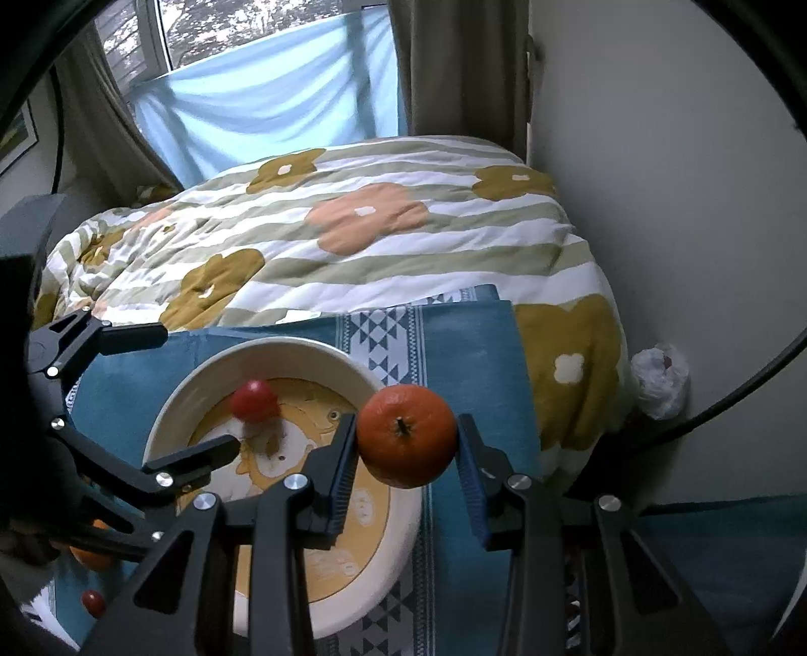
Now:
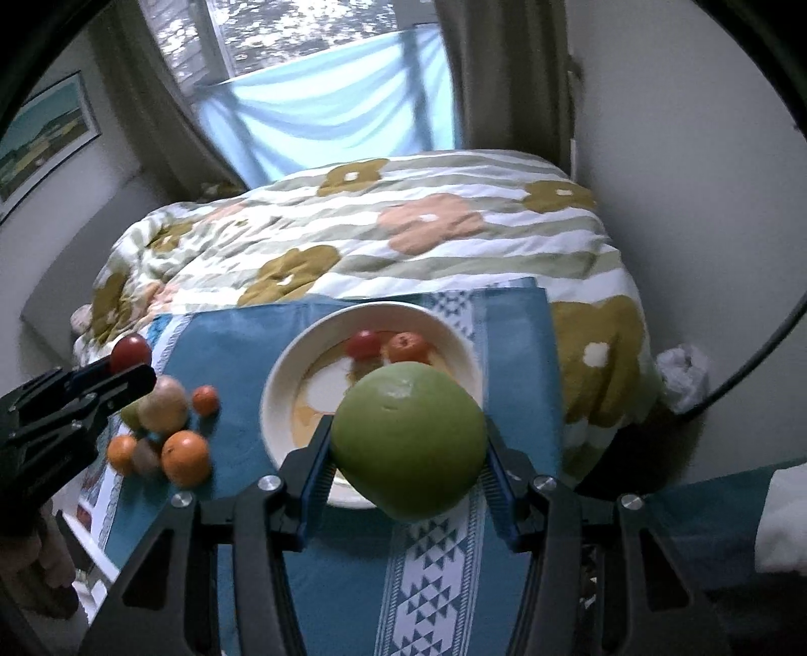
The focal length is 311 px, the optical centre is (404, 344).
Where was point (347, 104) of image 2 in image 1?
[285, 93]
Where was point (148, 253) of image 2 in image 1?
[78, 267]
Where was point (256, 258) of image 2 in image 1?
[180, 267]
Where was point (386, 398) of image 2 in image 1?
moved
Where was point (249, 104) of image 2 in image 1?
[185, 99]
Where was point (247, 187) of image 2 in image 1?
[182, 188]
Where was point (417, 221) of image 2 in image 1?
[351, 216]
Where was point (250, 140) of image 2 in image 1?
[185, 137]
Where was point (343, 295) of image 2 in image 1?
[264, 309]
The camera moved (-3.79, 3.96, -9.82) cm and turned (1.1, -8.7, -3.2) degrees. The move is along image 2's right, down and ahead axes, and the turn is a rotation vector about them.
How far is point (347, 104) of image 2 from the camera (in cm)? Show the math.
In image 1: (285, 93)
Lens distortion: too large to triangulate
Depth ≈ 112.3 cm
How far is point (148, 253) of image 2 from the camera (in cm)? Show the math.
In image 1: (78, 267)
Lens distortion: too large to triangulate
Depth ≈ 90.9 cm
